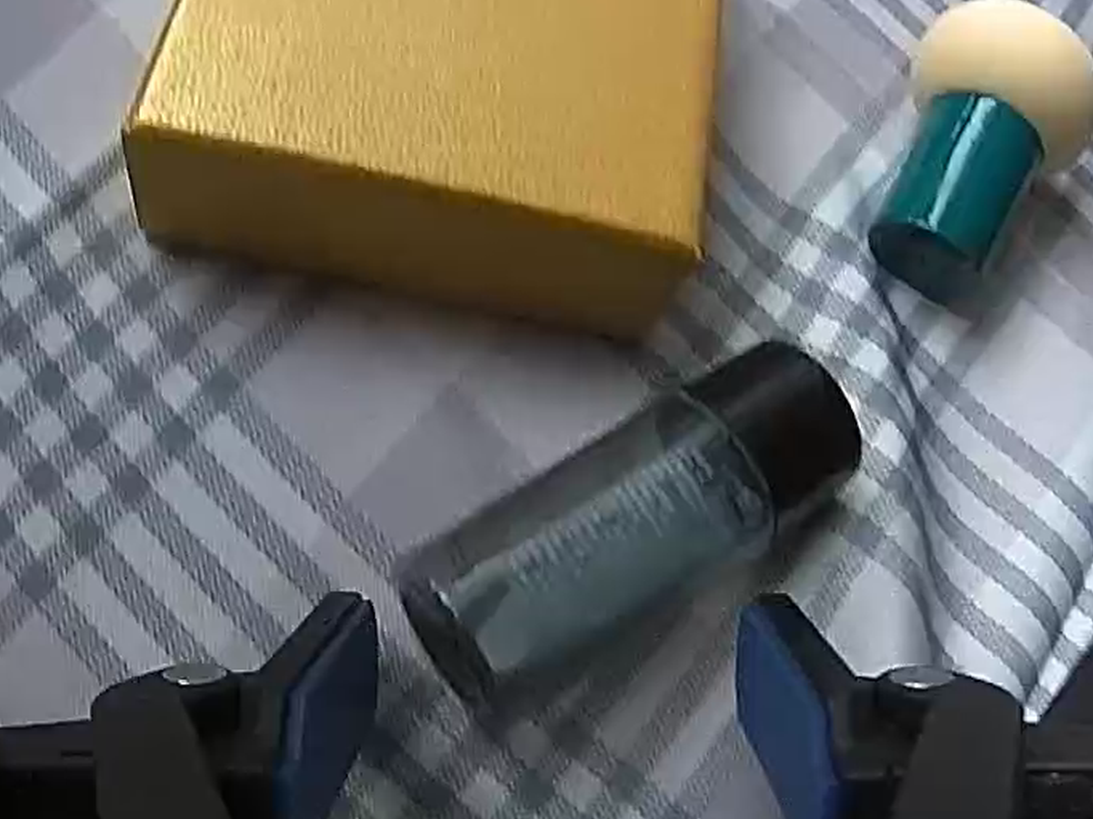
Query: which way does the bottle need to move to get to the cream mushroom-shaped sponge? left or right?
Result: right
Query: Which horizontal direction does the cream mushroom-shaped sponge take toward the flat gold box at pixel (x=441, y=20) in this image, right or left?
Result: left
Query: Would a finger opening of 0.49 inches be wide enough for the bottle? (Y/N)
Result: N
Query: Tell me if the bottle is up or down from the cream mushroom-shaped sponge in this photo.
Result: down
